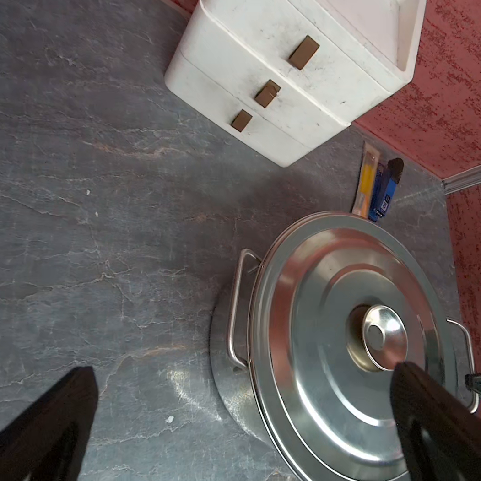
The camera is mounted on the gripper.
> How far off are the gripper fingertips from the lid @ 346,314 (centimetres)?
It's 26.8cm.
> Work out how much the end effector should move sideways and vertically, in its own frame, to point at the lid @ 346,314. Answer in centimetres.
Go 11.0cm to the right and 16.1cm down.
